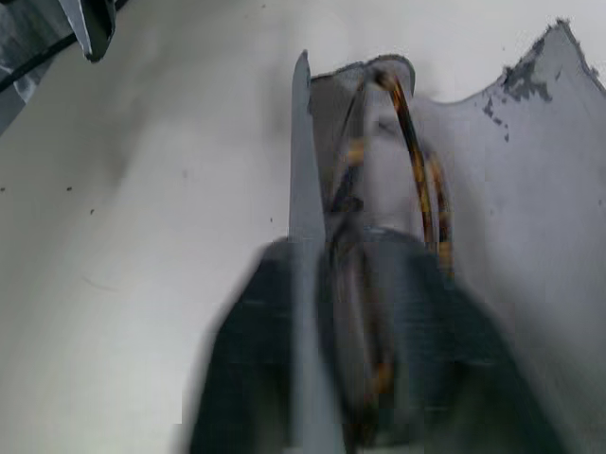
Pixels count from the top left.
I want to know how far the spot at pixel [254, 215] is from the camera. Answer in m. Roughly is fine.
0.17
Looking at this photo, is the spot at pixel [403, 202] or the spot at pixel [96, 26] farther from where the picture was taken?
spot at pixel [403, 202]
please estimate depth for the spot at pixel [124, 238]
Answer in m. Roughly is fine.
0.18
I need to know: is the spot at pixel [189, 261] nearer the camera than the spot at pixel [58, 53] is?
Yes.
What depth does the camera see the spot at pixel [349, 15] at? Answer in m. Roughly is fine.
0.24
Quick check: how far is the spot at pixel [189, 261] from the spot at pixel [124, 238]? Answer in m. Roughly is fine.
0.04
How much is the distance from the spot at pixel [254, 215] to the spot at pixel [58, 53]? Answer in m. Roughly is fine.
0.21
